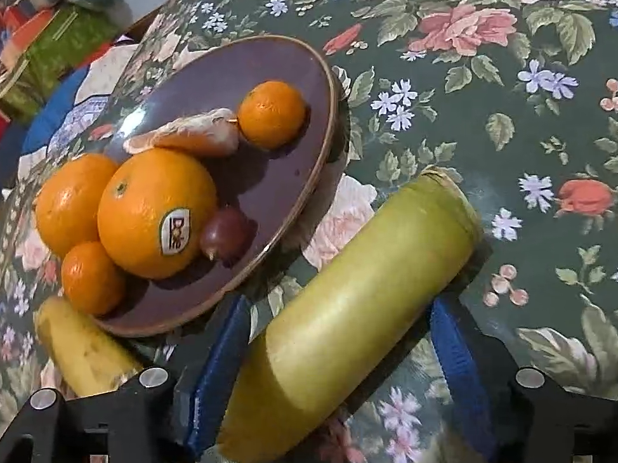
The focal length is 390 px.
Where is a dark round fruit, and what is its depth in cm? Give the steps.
Position in the image: (225, 236)
Opposite edges: (209, 257), (244, 215)
Span in pixels = √((244 − 209)² + (257 − 215)²) = 55 px
Physical span ≈ 2.3 cm
Depth = focal length × physical span / span in pixels = 390 × 2.3 / 55 = 16.3 cm
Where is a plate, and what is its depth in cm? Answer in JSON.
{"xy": [271, 188], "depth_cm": 17.9}
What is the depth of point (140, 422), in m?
0.060
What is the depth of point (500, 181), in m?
0.141
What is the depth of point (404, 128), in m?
0.167
